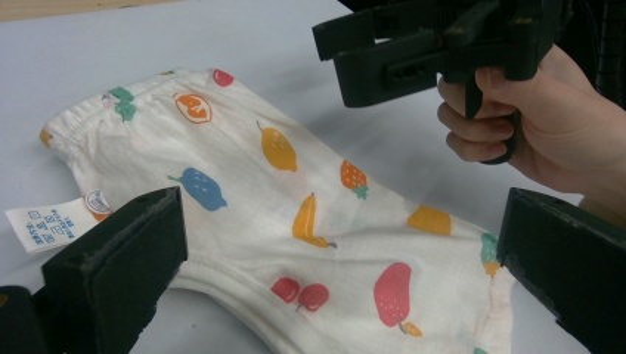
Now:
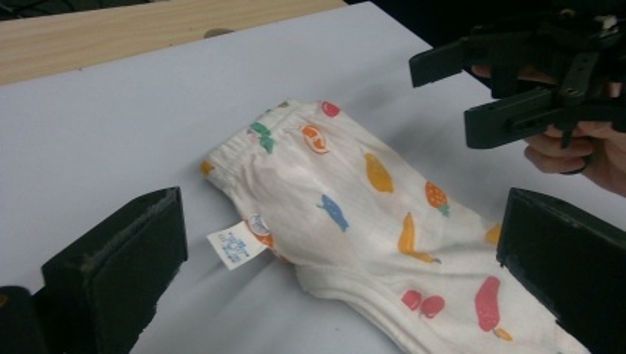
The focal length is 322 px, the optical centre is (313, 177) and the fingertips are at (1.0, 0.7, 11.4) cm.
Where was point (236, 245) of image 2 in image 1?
[58, 224]
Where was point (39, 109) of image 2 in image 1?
out of view
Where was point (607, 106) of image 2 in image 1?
[497, 45]
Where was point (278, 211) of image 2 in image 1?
[121, 185]
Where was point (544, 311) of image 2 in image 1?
[467, 303]
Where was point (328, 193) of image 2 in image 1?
[205, 169]
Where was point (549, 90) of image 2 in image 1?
[432, 30]
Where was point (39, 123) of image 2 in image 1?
out of view
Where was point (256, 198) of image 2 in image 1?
[101, 171]
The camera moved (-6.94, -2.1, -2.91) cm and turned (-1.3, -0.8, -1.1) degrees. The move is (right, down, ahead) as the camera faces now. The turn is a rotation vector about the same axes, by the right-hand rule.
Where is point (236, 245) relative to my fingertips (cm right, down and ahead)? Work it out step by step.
Match in image 1: (58, 224)
Lens distortion: small
Corrected for the turn = (58, 224) rotated by (1.3, 0.8, 1.1) degrees = (65, 211)
Shift in x = 65 - 236 = -171 px
Pixels from centre = 65 - 313 = -248 px
Depth = (focal length × move right - pixels from centre × move ahead) / shift = (322 × (-6.94) - (-248) × (-2.91)) / (-171) = (-2234.68 - 721.68) / (-171) = -2956.36 / (-171) = 17.3 cm
Right of the camera = (x - centre x) × depth / focal length = (236 - 313) × 17.3 / 322 = -4.1 cm
Down from the camera = (y - centre y) × depth / focal length = (245 - 177) × 17.3 / 322 = 3.7 cm
From the fingertips = (right, down, depth) - fingertips = (-4.1, 3.7, 17.3) - (1.0, 0.7, 11.4) = (-5.1, 3.0, 5.9) cm
Between the fingers? no
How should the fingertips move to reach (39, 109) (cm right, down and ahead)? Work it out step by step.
Match in image 1: out of view, so can't triangulate
Estimated depth ≈ 19.8 cm
Right of the camera ≈ -17.1 cm
Down from the camera ≈ -4.2 cm
From the fingertips = (right, down, depth) - fingertips = (-17.1, -4.2, 19.8) - (1.0, 0.7, 11.4) = (-18.1, -4.9, 8.4) cm
Between the fingers? no
